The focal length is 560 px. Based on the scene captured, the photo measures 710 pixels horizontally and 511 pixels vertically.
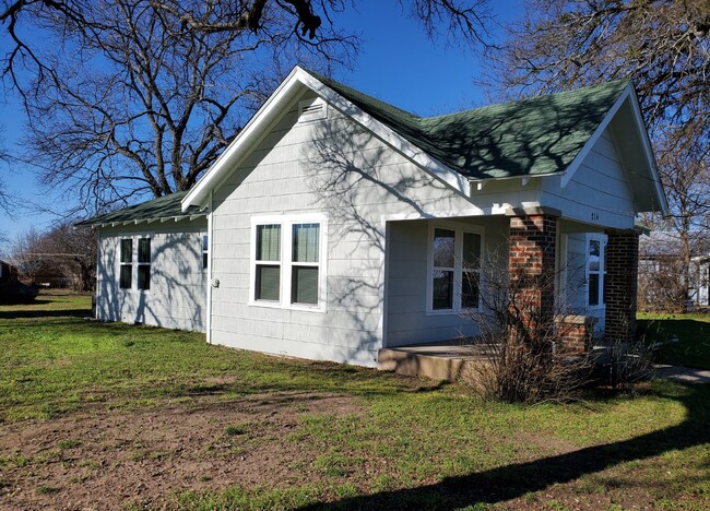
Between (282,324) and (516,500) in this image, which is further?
(282,324)

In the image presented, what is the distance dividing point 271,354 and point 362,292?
2.48 m

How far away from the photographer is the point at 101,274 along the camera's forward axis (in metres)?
17.0

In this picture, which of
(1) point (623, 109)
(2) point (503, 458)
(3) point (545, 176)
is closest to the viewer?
(2) point (503, 458)

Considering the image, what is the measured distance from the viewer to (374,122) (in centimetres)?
880

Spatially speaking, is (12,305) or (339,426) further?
(12,305)

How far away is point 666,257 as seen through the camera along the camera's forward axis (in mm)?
23703

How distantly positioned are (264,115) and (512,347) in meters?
6.19

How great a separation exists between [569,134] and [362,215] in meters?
3.40

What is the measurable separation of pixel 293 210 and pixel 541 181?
4611mm

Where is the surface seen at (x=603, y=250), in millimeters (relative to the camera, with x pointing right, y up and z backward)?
(6232, 123, -14055)

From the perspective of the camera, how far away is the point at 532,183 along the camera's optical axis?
7469 mm

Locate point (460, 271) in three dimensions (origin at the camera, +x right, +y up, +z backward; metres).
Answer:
(1.91, -0.29, -10.17)

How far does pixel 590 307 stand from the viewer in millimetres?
13266

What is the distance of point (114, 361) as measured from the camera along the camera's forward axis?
9.41m

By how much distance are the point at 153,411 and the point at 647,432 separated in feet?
17.6

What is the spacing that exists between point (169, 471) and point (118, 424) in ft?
5.34

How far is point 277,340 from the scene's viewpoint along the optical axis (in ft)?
34.2

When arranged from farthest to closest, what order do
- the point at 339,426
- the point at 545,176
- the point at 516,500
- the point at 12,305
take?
the point at 12,305 > the point at 545,176 > the point at 339,426 > the point at 516,500

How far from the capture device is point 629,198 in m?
11.0

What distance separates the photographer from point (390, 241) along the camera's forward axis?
29.8 feet

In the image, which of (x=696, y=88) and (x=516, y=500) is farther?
(x=696, y=88)

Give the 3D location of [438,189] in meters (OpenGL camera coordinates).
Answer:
(1.26, 1.00, -8.45)
